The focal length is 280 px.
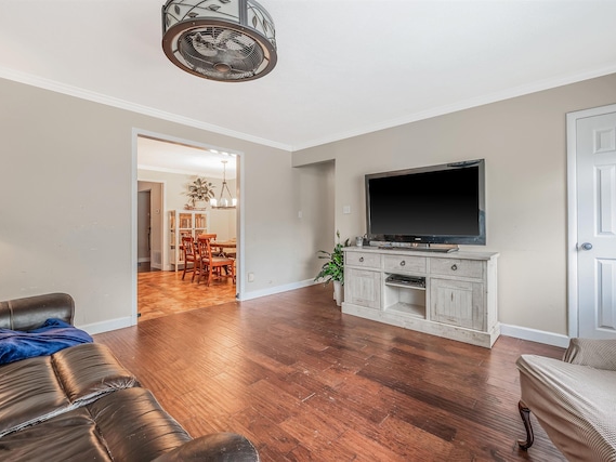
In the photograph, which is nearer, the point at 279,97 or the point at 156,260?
the point at 279,97

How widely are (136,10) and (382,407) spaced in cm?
295

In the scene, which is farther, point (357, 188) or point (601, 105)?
point (357, 188)

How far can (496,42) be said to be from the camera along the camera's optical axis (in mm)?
2145

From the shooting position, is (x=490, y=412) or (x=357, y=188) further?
(x=357, y=188)

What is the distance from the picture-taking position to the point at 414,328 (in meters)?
3.04

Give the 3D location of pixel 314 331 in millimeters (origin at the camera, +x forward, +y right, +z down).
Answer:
(3025, 68, 1084)

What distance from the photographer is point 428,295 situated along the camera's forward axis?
2955mm

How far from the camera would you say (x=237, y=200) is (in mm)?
4305

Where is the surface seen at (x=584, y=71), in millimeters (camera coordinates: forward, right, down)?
(2513, 2445, -1411)

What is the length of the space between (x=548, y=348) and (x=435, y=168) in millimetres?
2019

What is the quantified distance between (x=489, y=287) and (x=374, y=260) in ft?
3.89

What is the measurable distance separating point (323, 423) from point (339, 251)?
2.61 metres

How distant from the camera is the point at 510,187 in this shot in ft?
9.43

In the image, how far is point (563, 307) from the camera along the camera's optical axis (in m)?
2.64

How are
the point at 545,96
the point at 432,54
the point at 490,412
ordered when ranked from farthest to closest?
the point at 545,96 > the point at 432,54 > the point at 490,412

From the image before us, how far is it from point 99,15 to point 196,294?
3.78m

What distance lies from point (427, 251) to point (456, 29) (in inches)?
77.2

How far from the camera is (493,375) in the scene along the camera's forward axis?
2.12 metres

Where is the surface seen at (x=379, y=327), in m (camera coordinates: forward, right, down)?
(3.15, 0.80, 1.08)

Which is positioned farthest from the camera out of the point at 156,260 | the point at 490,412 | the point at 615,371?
the point at 156,260

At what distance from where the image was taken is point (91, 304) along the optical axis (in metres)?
2.95

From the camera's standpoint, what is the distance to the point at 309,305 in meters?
4.01
